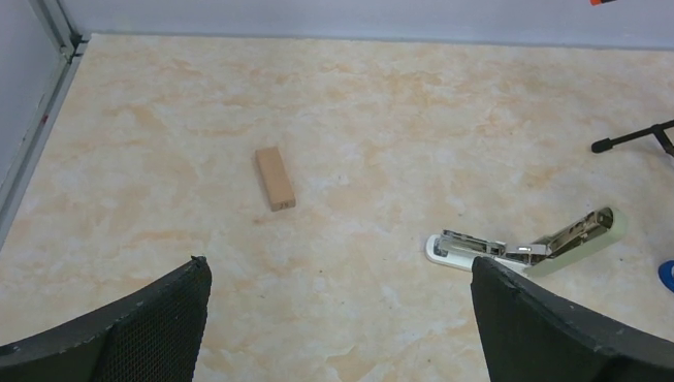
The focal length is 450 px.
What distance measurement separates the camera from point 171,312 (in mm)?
111

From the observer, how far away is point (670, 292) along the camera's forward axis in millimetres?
438

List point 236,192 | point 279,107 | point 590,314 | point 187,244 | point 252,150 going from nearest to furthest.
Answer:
point 590,314, point 187,244, point 236,192, point 252,150, point 279,107

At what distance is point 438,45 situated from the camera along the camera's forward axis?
661 millimetres

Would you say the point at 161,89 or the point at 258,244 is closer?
the point at 258,244

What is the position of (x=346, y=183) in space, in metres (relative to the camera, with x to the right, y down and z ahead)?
(0.010, -0.008, 0.496)

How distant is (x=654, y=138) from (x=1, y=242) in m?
0.764

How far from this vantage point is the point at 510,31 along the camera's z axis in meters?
0.682

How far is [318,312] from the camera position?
0.403 m

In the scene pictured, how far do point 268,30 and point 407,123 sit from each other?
0.854 feet

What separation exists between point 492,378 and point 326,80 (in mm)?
517

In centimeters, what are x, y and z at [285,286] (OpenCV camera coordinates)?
(-4.9, 9.0, 41.6)

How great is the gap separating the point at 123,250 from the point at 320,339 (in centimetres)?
20.9

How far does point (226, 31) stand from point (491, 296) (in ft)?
2.059

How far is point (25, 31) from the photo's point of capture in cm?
56.7

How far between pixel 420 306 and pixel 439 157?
7.55 inches

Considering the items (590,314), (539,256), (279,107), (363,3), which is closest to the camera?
(590,314)

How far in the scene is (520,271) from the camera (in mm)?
428

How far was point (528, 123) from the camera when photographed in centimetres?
57.4

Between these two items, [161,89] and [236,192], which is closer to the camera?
[236,192]

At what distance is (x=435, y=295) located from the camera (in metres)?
0.421

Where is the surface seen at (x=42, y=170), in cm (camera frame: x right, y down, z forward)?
(-31.6, -2.1, 47.9)

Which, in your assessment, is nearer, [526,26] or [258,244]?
[258,244]
